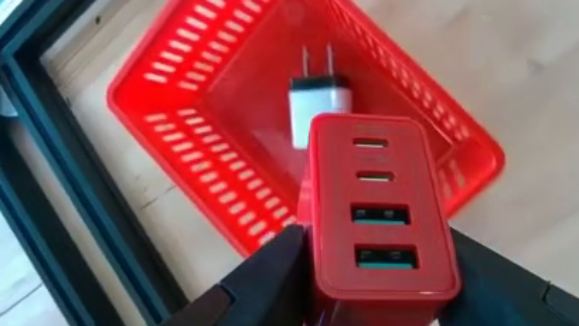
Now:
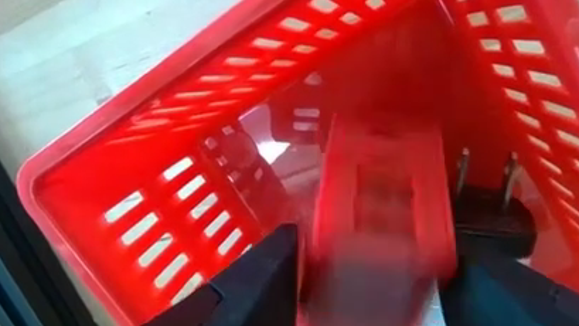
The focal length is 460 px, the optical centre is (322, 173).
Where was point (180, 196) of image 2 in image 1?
[186, 123]
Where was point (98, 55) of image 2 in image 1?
hidden
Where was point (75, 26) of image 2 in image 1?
hidden
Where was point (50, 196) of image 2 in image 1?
[118, 103]
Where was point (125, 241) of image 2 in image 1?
[155, 130]
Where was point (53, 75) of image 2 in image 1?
hidden
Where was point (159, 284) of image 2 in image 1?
[173, 150]
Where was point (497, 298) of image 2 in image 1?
on the gripper
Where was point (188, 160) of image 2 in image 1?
[191, 110]
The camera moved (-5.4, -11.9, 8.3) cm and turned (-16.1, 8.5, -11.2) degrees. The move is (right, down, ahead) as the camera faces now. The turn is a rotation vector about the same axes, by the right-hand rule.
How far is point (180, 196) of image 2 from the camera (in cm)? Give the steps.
Match in image 1: (186, 123)
Lens distortion: small
With the camera's turn undone = (186, 123) rotated by (16.1, -8.5, 11.2) degrees = (120, -60)
Parallax in y = -60 − 196 = -256 px
Pixels from centre = -60 − 173 = -233 px
Depth = (focal length × move down − pixels from centre × move ahead) / parallax = (460 × (-11.9) − (-233) × 8.3) / (-256) = (-5474 − (-1933.9)) / (-256) = -3540.1 / (-256) = 13.8 cm
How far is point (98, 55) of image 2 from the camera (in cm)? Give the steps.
Match in image 1: hidden, so can't triangulate
Depth ≈ 14.9 cm
